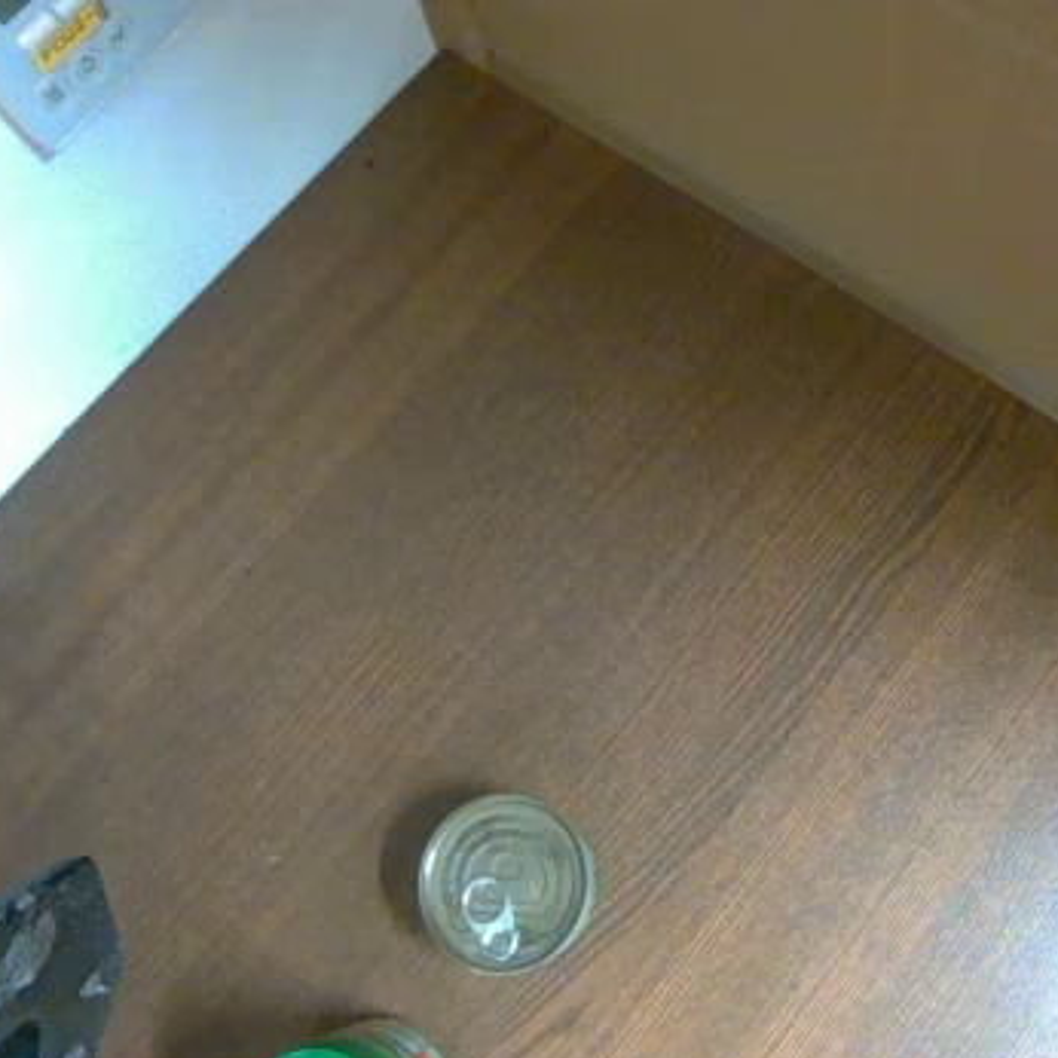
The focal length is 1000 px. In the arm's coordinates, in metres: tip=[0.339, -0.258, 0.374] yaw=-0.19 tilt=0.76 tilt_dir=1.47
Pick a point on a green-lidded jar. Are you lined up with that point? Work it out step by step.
Green-lidded jar: pixel (374, 1050)
Going straight down, the gripper lands at: (700, 891)
Offset right in the image ~ -0.128 m
Offset up in the image ~ -0.061 m
Image right, in the arm's axes = (cos(yaw), sin(yaw)) = (cos(-0.19), sin(-0.19)) = (0.982, -0.189)
Image up, in the arm's axes = (-sin(yaw), cos(yaw)) = (0.189, 0.982)
Move = offset right * image right + offset up * image up = -0.128 * (0.982, -0.189) + (-0.061) * (0.189, 0.982) = (-0.137, -0.036) m
Goal = tip + move = (0.339, -0.258) + (-0.137, -0.036) = (0.202, -0.294) m
Length of the move = sqrt((-0.137)**2 + (-0.036)**2) = 0.142 m
Lined up (within 0.02 m)? 0.142 >= 0.02, so no
